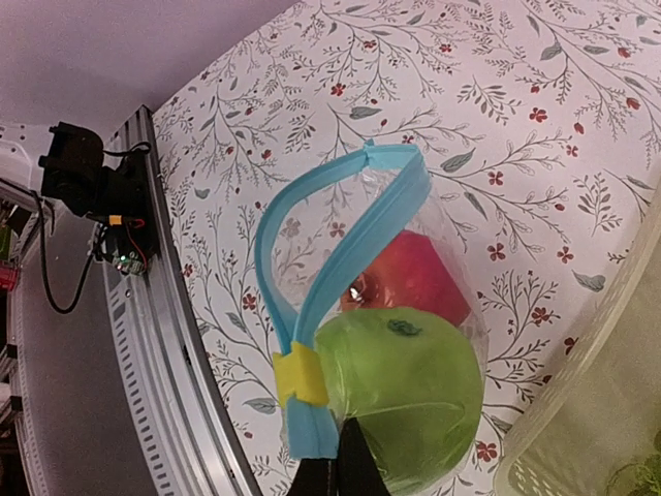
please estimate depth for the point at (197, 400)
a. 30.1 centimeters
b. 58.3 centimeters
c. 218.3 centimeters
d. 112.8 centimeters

a

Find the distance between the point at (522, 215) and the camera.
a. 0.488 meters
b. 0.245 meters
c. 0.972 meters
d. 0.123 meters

b

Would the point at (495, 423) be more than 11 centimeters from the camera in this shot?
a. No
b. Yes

b

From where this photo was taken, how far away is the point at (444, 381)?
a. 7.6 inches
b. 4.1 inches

b

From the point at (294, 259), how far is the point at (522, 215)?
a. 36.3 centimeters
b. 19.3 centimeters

b

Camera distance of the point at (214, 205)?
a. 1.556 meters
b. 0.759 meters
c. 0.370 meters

c

